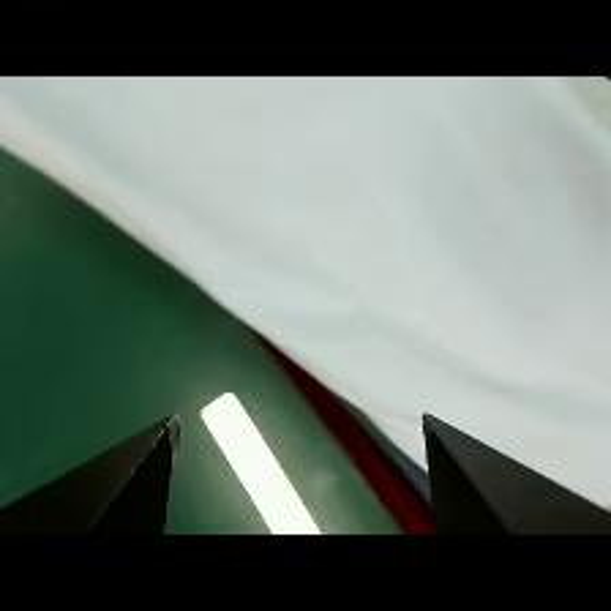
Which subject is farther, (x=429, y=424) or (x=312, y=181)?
(x=312, y=181)

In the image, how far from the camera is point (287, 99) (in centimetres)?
40.1

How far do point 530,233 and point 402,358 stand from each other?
10.8 centimetres

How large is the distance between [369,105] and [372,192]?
54mm

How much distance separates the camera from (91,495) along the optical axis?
0.118 meters

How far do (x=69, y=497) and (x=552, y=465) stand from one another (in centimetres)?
33.9

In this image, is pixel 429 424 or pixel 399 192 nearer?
pixel 429 424

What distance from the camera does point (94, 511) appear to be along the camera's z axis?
0.375 ft

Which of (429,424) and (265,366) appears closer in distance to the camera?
(429,424)

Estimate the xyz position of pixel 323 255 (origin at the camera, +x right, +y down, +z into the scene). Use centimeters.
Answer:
(3.8, -5.5, 40.9)

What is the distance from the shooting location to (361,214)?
40.0 cm

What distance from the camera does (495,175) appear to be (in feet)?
1.256

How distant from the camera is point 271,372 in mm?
426

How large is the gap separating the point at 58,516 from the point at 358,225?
0.325 meters

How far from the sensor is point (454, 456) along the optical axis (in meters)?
0.137

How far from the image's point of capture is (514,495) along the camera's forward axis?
4.57 inches

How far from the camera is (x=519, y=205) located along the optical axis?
380 mm

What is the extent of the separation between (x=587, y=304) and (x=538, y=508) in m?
0.300

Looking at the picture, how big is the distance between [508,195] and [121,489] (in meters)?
0.333

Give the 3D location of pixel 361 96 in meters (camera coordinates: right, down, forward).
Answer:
(0.061, -0.153, 0.394)

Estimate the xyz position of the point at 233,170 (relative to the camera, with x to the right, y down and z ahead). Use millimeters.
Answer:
(-21, -112, 413)
